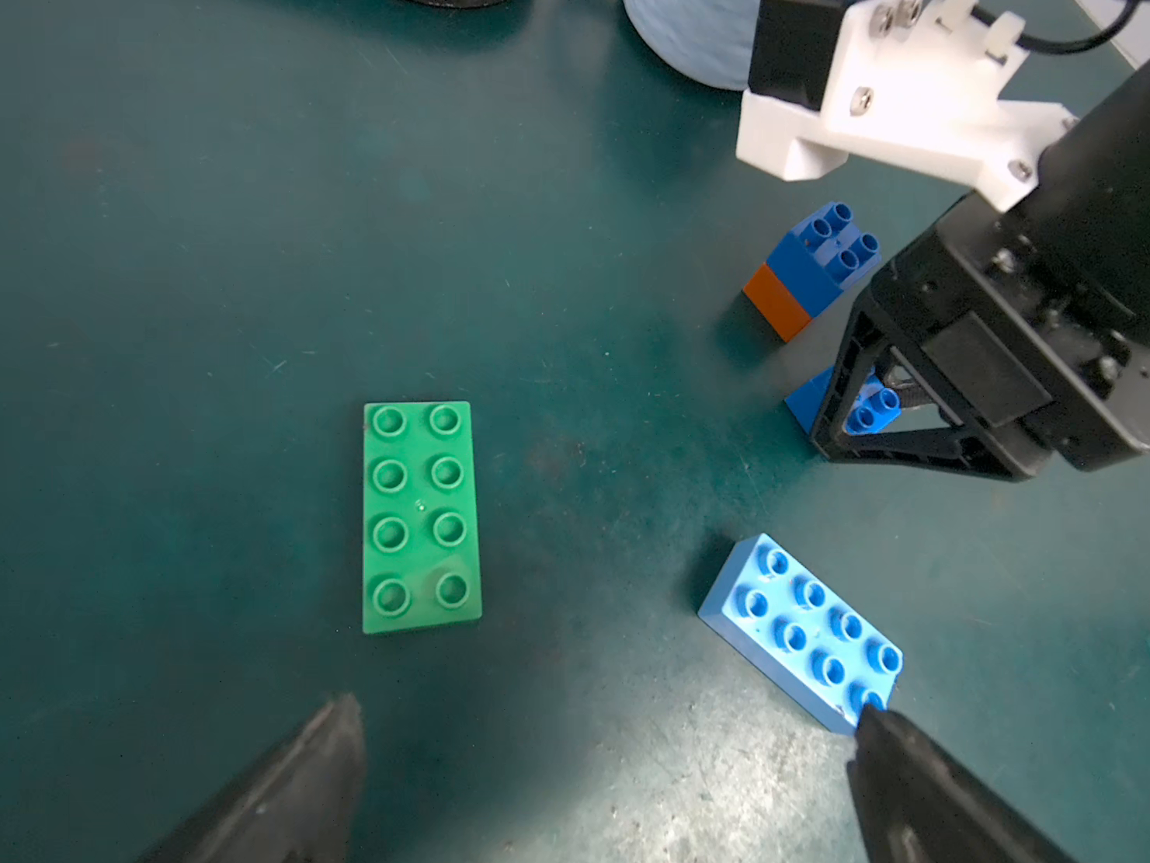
### Is the breadth of the green brick at [420, 516] smaller than 47 millimeters?
Yes.

### What does the green brick at [420, 516] measure lengthwise? Measure in millimeters. Reply in plain English.
Looks like 63 millimeters.

### Need depth of the green brick at [420, 516] from the camera. Measure in millimeters. Reply in plain English.
The green brick at [420, 516] sits about 152 millimeters away.

### How far does the light blue brick at [808, 631] lie from the point of view of this shot? Measure in millimeters. Reply in plain English.
Looks like 172 millimeters.

